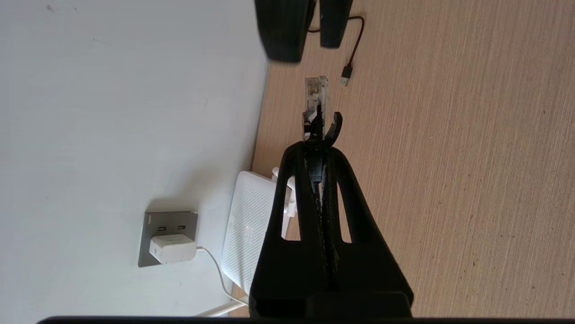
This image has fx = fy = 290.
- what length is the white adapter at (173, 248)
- 7 cm
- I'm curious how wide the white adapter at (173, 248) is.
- 4 cm
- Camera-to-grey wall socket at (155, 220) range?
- 45 cm
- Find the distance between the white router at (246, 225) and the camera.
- 51 cm
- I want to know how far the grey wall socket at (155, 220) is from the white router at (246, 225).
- 15 cm
